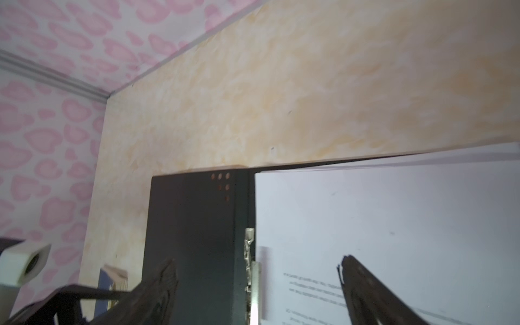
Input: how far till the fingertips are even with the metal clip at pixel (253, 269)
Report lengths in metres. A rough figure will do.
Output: 0.08 m more.
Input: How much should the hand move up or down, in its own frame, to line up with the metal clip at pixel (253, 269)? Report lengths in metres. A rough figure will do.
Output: Go 0.12 m down.
